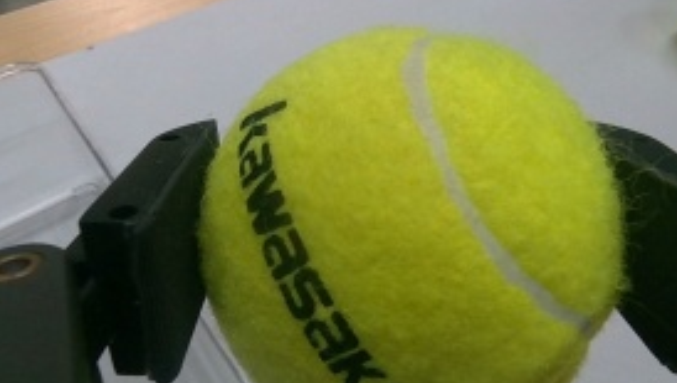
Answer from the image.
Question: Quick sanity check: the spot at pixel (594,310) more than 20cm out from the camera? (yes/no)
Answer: No

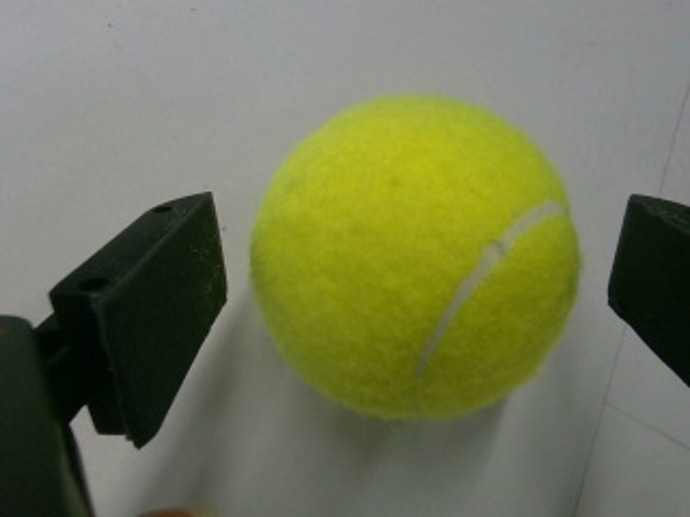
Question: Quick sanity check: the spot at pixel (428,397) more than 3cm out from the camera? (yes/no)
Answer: Yes

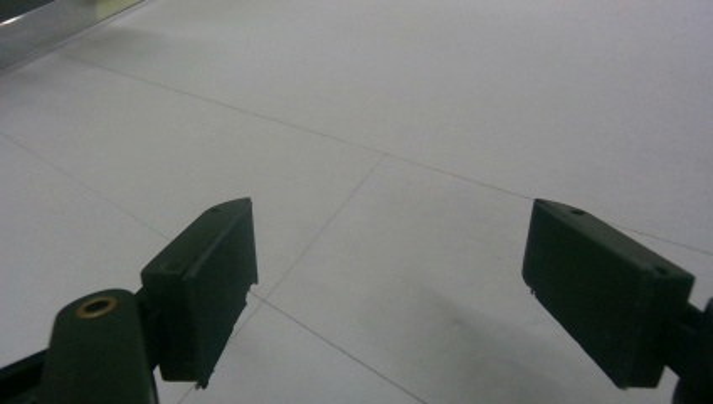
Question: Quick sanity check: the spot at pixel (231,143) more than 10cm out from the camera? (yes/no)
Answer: Yes

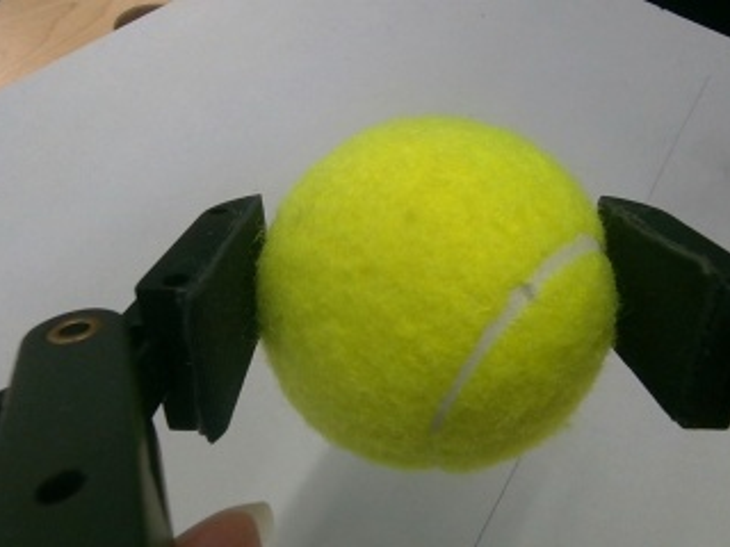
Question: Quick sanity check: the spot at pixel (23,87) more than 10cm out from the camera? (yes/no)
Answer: Yes

